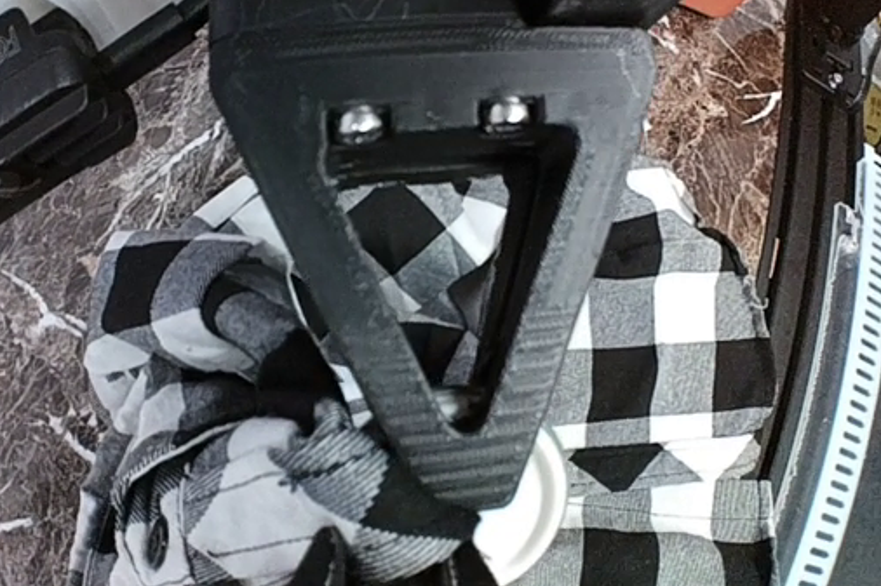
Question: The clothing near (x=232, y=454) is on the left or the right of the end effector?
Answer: left

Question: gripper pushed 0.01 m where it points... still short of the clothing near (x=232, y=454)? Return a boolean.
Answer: True

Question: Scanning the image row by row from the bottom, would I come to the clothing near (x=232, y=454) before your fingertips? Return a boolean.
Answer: False

